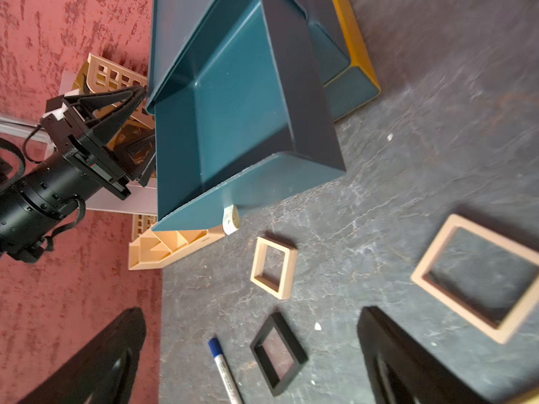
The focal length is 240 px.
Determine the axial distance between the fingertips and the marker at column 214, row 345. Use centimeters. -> Roughly 21.4 centimeters.
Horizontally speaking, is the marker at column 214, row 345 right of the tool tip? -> Nope.
